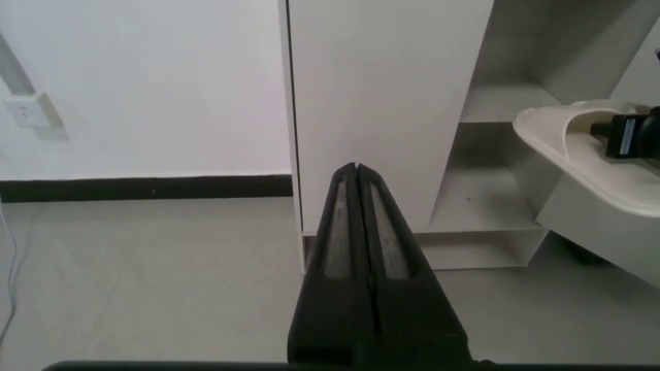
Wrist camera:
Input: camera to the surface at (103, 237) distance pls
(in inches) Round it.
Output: 27
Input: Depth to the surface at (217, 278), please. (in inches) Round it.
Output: 25
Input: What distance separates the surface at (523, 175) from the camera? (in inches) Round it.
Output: 24
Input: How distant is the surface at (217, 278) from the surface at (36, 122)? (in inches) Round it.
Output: 17
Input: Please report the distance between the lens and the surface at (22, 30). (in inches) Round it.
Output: 21
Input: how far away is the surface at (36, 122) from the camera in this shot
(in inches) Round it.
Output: 24
